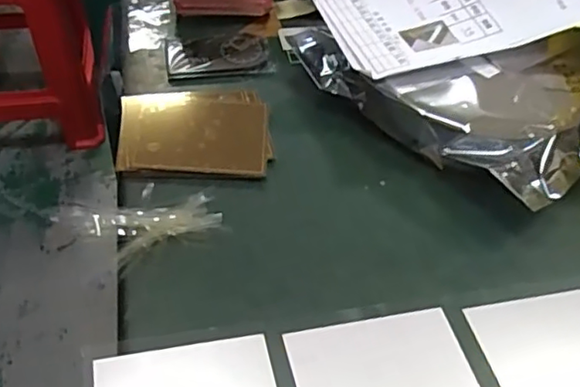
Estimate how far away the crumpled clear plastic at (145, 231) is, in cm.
40.1
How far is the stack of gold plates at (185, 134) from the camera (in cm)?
46.2
